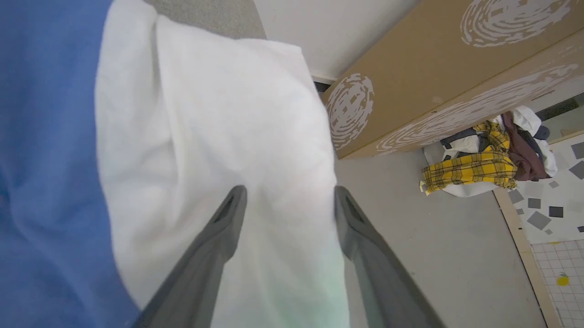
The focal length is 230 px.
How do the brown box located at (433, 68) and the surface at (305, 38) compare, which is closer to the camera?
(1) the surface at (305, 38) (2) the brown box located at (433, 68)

(2)

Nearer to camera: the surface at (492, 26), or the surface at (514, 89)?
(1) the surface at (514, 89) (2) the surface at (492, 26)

(2)

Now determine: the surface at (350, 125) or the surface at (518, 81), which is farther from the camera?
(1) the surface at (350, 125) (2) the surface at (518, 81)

(1)

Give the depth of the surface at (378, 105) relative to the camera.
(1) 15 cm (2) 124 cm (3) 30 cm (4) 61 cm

(4)

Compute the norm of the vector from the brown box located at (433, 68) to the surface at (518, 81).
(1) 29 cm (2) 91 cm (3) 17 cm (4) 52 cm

(3)

